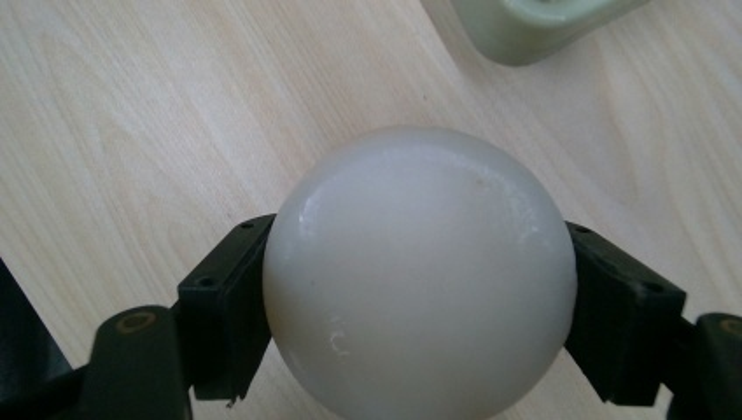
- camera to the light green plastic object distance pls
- The camera is 12.9 cm from the light green plastic object.
